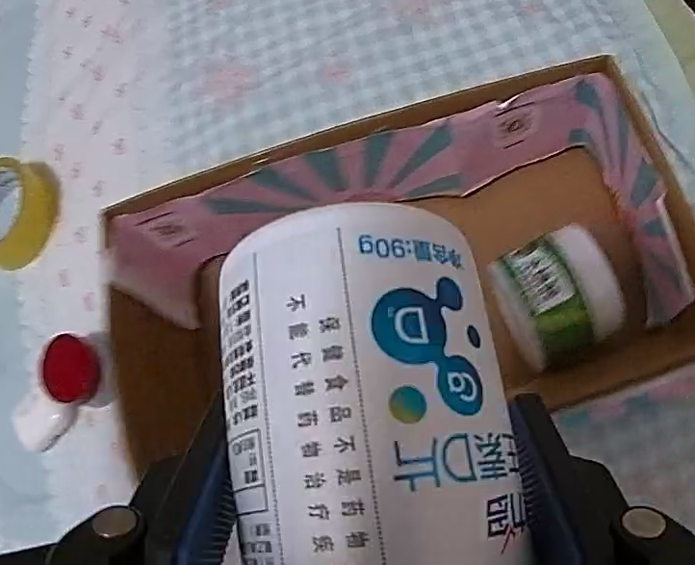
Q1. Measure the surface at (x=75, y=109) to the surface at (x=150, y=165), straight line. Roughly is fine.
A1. about 0.13 m

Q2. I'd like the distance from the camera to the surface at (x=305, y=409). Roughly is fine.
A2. about 0.09 m

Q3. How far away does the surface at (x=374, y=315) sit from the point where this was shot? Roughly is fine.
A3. about 0.09 m

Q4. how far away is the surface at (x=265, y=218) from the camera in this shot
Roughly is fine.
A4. about 0.40 m

